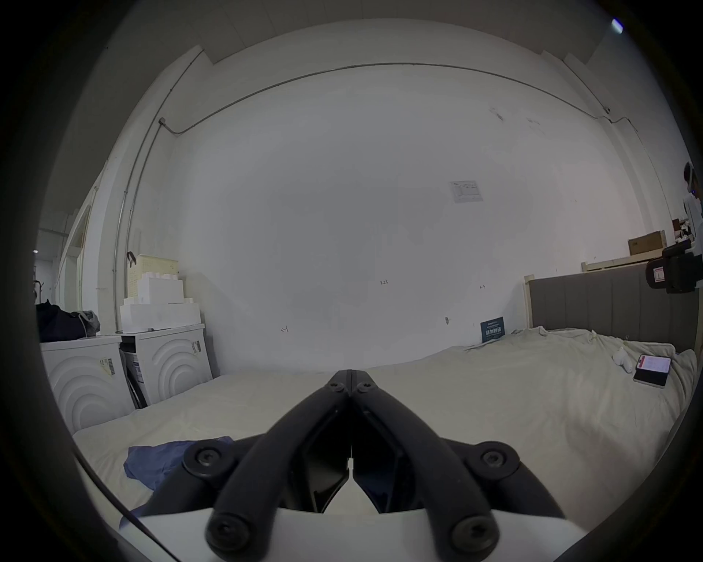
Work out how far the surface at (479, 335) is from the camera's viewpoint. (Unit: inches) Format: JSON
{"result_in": 43.6}
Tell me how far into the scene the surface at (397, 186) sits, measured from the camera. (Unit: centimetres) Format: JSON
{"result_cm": 122.5}
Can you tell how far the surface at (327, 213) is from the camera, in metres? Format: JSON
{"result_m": 1.256}
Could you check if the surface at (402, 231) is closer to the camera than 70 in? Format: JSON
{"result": true}
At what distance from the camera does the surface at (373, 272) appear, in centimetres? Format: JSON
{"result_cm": 120.6}
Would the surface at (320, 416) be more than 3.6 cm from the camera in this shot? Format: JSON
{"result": true}
